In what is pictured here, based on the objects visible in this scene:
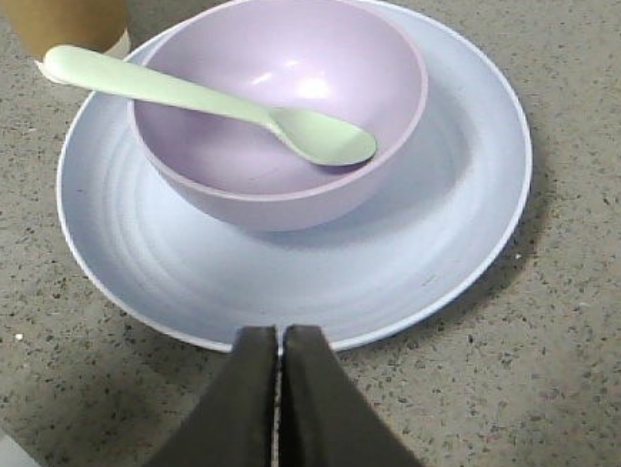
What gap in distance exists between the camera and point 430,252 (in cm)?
33.5

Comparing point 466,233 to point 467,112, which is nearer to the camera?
point 466,233

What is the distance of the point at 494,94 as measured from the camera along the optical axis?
0.361 m

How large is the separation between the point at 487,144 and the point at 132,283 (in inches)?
7.28

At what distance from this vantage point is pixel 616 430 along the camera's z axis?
288 mm

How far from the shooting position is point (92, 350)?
0.327 m

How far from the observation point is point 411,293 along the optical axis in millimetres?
312

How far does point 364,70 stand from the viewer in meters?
0.366

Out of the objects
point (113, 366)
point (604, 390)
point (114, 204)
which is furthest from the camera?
point (114, 204)

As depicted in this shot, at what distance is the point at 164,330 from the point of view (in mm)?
295

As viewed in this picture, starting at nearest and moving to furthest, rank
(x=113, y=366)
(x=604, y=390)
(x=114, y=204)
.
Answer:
(x=604, y=390)
(x=113, y=366)
(x=114, y=204)

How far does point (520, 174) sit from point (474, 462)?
0.420ft

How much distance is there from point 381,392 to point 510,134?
5.50 inches

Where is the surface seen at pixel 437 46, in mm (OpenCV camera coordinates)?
(69, -102, 386)

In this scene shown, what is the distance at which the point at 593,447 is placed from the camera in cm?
28.5

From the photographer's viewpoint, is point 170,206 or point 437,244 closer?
point 437,244

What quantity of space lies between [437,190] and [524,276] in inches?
2.32

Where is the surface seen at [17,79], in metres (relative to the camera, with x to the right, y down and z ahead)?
(-0.184, -0.097, 0.441)

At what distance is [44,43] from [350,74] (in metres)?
0.179

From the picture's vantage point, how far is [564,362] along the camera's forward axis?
30.5 cm

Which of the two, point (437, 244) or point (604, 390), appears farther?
point (437, 244)

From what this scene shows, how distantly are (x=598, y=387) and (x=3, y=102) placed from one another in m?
0.362

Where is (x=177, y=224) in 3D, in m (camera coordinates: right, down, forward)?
(-0.066, -0.004, 0.354)
